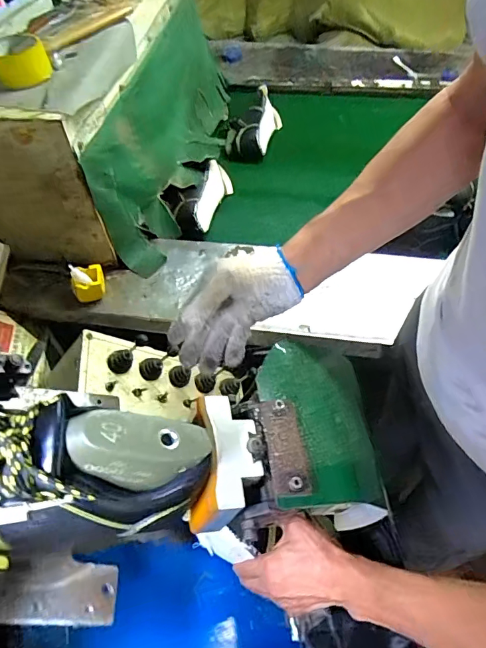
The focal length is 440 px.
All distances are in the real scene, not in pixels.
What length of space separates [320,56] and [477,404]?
4.511 ft

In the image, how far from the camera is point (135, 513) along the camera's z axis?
34.3 centimetres

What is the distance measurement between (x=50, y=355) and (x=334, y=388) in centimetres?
73.1

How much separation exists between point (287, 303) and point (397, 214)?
14.6 cm

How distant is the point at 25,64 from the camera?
2.456 feet

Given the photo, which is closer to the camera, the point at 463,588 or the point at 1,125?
the point at 463,588

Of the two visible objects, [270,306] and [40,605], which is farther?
[270,306]

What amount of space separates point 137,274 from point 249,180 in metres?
0.419

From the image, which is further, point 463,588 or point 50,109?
point 50,109

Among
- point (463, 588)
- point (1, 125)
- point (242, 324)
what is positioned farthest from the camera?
point (1, 125)

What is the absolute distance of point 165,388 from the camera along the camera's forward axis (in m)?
0.795

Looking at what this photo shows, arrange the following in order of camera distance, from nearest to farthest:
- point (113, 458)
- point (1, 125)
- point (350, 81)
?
point (113, 458), point (1, 125), point (350, 81)

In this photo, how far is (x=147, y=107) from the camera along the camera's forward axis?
99.1cm

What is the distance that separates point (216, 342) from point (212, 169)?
0.732 meters

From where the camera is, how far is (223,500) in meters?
0.353

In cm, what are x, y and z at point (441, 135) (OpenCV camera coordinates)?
(19.2, -18.2, 42.4)

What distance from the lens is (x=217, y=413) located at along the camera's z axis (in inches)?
15.78

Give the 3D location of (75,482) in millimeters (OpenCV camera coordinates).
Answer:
(-121, 114, 317)

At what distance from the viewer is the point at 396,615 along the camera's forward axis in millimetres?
431

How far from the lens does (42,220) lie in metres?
0.859

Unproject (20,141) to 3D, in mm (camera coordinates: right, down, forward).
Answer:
(-371, -305, 733)

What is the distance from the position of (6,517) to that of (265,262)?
1.052ft

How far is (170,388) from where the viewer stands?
0.798 metres
